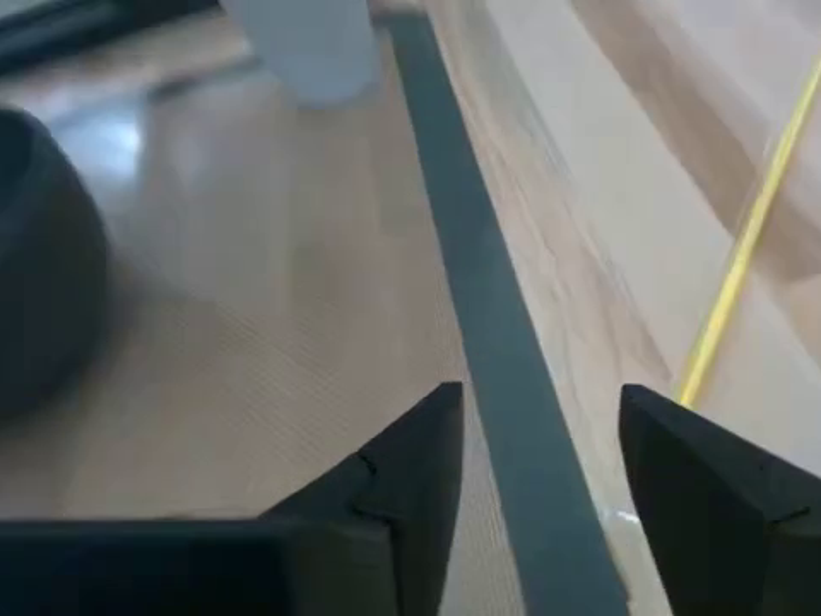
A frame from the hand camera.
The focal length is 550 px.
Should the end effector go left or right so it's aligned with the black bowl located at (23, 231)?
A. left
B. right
A
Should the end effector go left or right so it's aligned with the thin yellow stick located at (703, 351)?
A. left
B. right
B
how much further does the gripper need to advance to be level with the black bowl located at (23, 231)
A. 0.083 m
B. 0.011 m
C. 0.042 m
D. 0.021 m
A
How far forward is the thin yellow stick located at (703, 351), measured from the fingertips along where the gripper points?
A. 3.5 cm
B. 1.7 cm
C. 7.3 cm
C
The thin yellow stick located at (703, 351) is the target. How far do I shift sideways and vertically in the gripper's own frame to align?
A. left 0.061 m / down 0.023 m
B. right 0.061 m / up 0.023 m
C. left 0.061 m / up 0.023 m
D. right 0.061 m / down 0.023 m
D
